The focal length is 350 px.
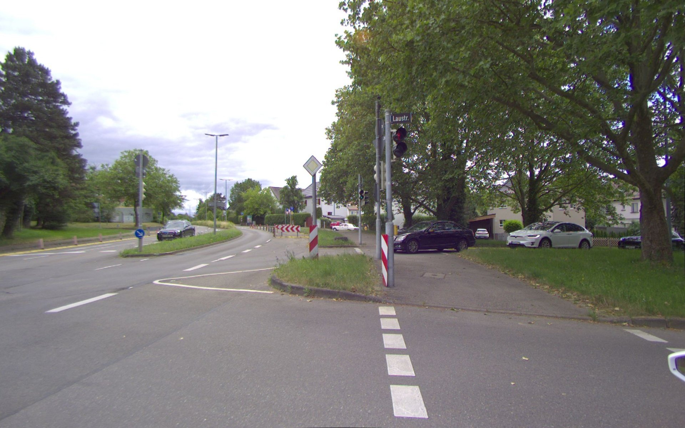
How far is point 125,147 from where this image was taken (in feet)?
205

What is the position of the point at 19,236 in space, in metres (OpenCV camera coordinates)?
(-25.32, 1.50, 27.34)

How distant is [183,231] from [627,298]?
26032 millimetres

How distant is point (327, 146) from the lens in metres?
34.5

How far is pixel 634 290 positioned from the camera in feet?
19.8

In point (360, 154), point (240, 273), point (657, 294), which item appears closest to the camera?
point (657, 294)

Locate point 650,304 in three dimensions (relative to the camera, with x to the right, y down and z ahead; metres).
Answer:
(4.77, 1.32, 5.48)

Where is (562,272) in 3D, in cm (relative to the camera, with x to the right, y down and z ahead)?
(485, 119, 782)

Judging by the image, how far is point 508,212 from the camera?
174 feet

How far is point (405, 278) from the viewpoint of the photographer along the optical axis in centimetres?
754

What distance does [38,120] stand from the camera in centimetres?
2805

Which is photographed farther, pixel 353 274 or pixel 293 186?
pixel 293 186

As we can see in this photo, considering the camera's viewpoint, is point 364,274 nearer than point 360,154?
Yes

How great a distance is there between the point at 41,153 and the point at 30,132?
173 centimetres

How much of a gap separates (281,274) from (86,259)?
33.9 ft

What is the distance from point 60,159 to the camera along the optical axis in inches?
1146

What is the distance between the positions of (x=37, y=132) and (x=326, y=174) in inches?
909

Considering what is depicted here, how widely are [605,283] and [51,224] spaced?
171 ft

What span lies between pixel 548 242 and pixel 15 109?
1519 inches

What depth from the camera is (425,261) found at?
10336 mm

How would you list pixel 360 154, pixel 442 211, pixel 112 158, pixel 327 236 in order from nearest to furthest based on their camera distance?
pixel 327 236, pixel 360 154, pixel 442 211, pixel 112 158

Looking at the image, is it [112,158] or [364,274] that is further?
[112,158]

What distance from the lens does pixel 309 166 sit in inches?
396
